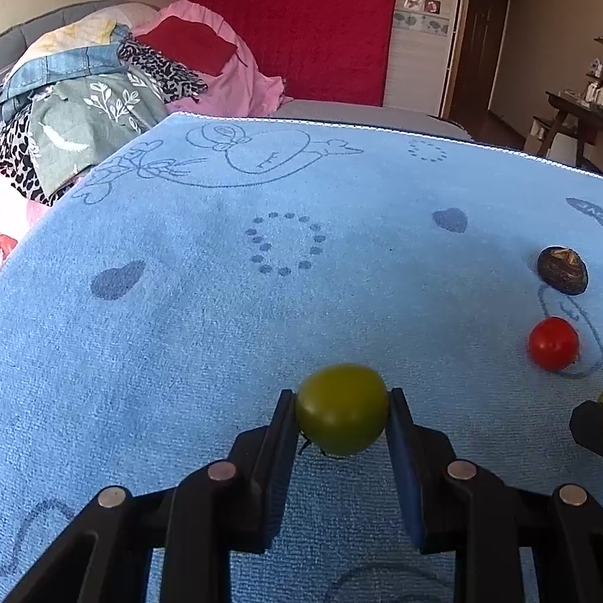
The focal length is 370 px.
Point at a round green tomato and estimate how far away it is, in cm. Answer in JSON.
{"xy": [342, 419], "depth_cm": 10.5}
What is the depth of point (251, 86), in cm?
151.1
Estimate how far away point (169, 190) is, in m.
0.264
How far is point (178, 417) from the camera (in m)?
0.139
